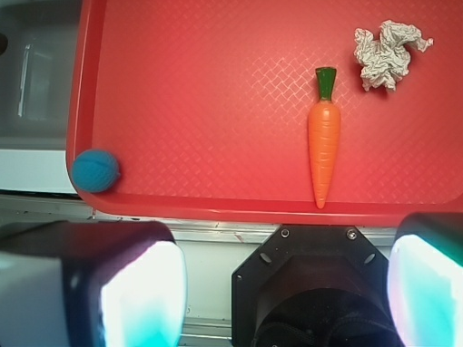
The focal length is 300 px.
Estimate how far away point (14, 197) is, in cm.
30.1
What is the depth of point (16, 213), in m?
0.30
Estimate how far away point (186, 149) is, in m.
0.29
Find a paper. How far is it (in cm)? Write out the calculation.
Pixel: (387, 53)
Edges: (359, 63), (432, 44)
Span in pixels = sqrt((432 - 359)^2 + (63 - 44)^2) = 75 px
Actual span: about 7.2 cm
Depth = focal length * actual span / span in pixels = 300 * 7.2 / 75 = 28.8 cm
